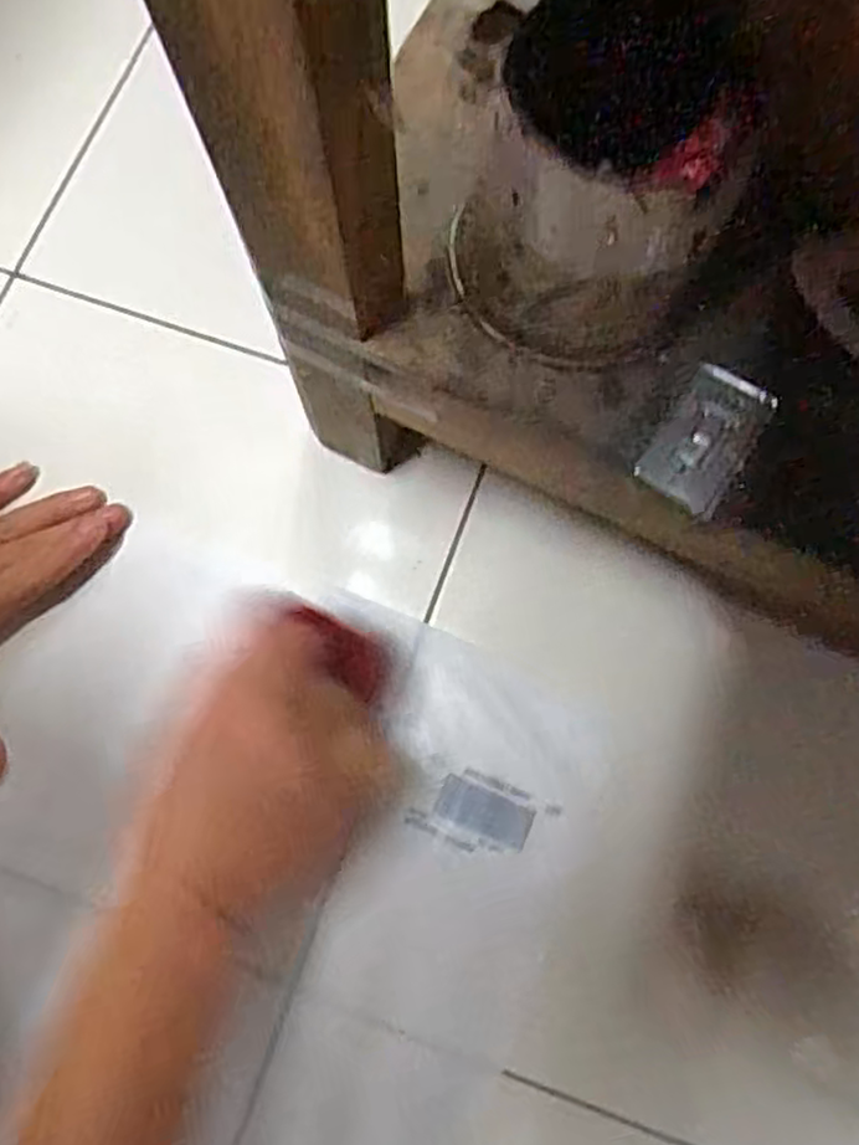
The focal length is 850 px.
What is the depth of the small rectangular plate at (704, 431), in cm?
32.3
